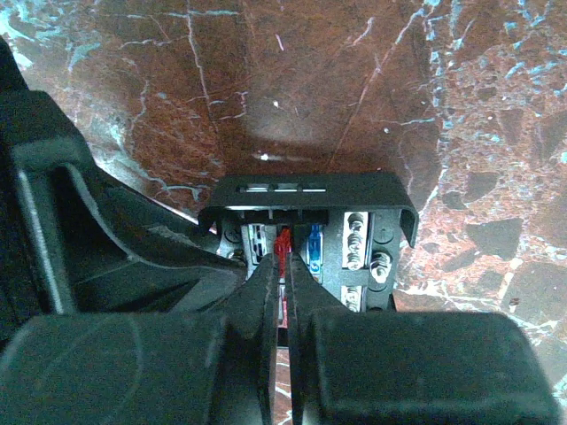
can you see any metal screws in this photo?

yes, there are some metal screws in view.

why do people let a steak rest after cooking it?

resting helps the meat hold onto its juices when you cut it.

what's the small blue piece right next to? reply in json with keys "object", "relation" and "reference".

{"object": "small blue piece", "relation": "next to", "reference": "small red piece"}

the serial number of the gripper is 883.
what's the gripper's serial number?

the gripper's serial number is 883.

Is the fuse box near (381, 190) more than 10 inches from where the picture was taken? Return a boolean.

False

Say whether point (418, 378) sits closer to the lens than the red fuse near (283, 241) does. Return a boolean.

True

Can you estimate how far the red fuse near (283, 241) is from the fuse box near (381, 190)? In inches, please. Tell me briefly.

That's roughly 2 inches.

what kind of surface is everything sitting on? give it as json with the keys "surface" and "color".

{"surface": "marbled stone", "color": "reddish brown"}

